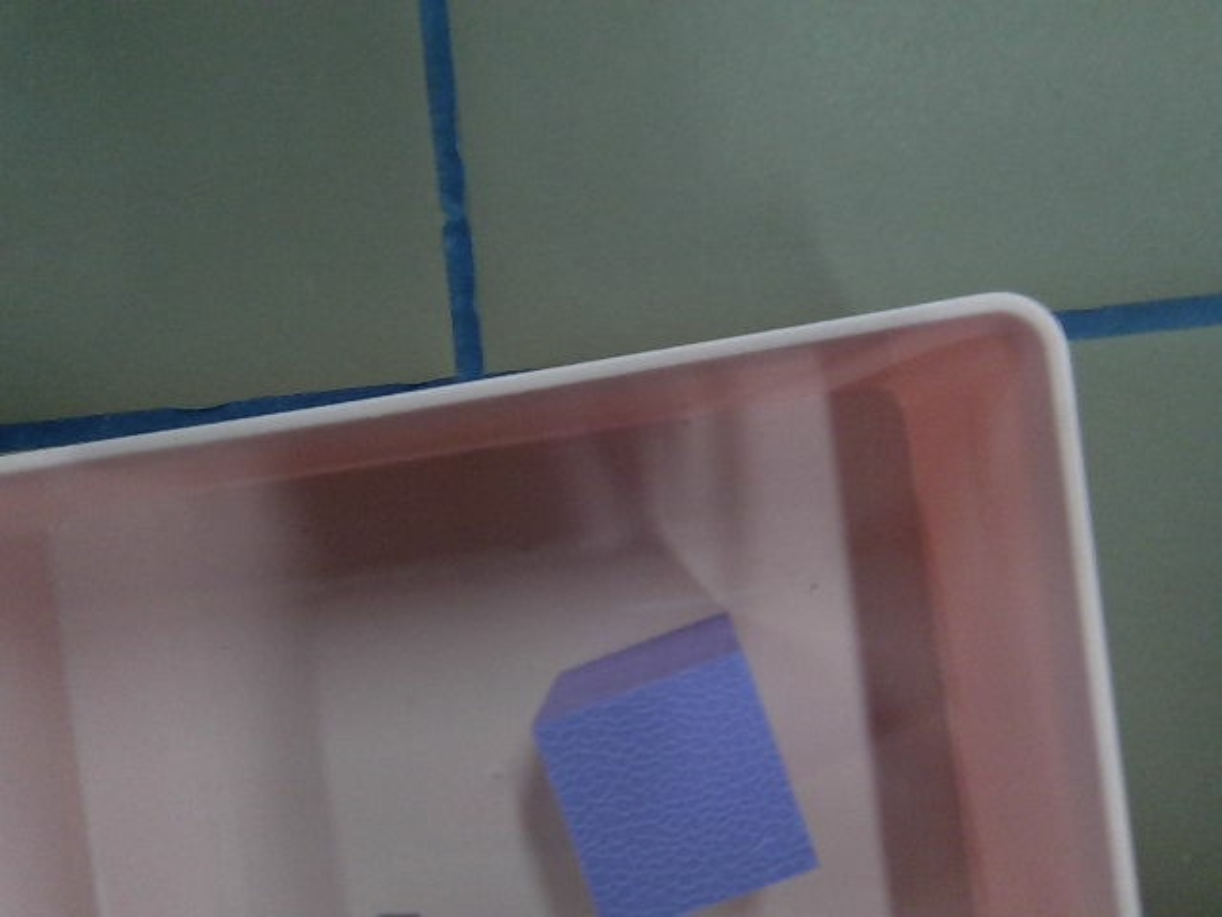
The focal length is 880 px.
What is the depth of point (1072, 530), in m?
0.190
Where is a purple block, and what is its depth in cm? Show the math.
Pixel: (669, 778)
Edge pixels: (565, 815), (773, 739)
Span in pixels = √((773 - 565)² + (815 - 739)²) = 221 px
True span ≈ 6.0 cm
Depth = focal length × true span / span in pixels = 880 × 6.0 / 221 = 23.9 cm
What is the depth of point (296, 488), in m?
0.311
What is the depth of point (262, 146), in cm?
31.1
